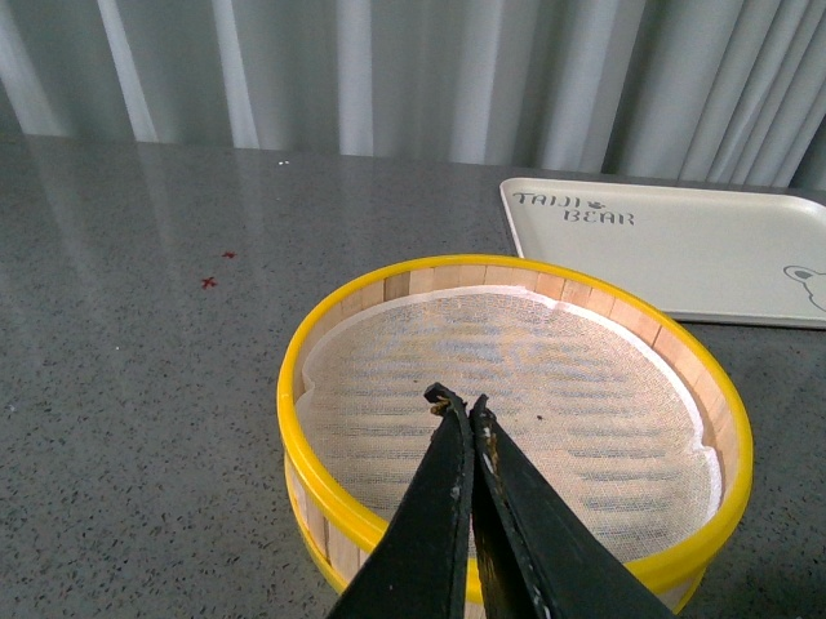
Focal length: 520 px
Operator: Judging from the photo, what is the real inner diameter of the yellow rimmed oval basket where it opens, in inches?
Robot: 8.2 in
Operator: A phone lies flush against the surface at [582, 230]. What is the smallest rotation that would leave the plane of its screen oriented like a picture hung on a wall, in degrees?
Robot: 90°
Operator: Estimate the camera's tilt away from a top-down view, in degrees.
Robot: 56°
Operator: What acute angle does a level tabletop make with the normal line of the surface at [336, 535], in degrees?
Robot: 2°
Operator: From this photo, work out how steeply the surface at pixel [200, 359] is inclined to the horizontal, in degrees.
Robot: 0°
